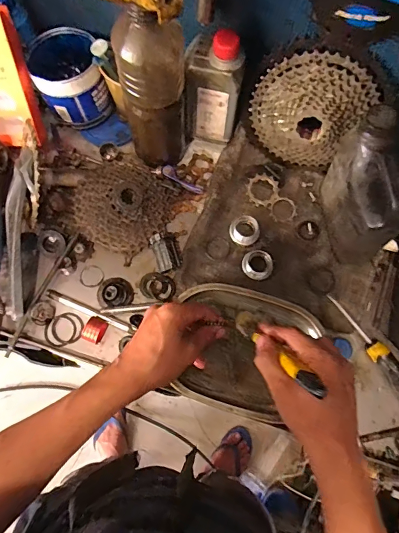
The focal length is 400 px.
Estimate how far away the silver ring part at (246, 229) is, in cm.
58.0
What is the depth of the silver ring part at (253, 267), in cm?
57.0
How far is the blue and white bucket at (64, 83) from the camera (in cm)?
59.1
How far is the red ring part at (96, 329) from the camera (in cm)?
53.2
